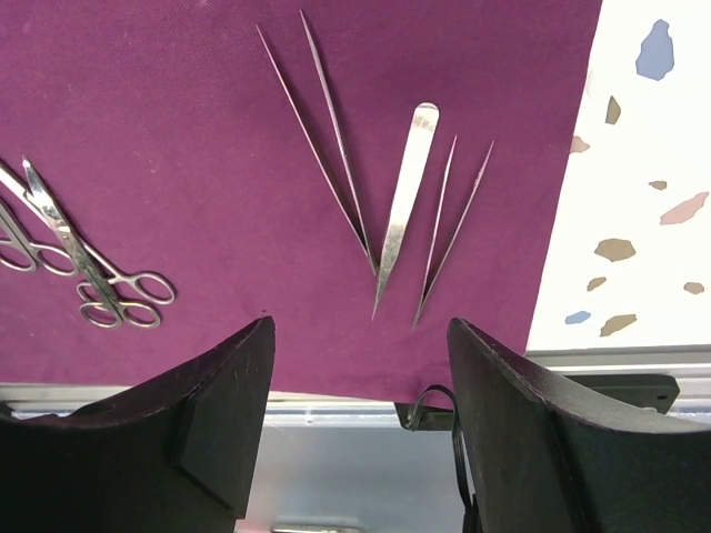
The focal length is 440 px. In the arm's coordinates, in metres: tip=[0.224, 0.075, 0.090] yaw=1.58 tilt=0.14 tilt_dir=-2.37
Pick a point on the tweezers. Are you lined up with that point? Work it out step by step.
Tweezers: pixel (406, 183)
Spot straight below the gripper: (378, 190)
Offset right in the image ≈ 0.012 m
Offset up in the image ≈ 0.006 m
Image right, in the arm's axes = (cos(yaw), sin(yaw)) = (cos(1.58), sin(1.58)) = (-0.009, 1.000)
Image up, in the arm's axes = (-sin(yaw), cos(yaw)) = (-1.000, -0.009)
Move = offset right × image right + offset up × image up = 0.012 × (-0.009, 1.000) + 0.006 × (-1.000, -0.009) = (-0.006, 0.012) m
Goal = tip + move = (0.224, 0.075) + (-0.006, 0.012) = (0.218, 0.087) m
Length of the move = √((-0.006)² + 0.012²) = 0.013 m
Lined up (within 0.02 m)? 0.013 < 0.02, so yes
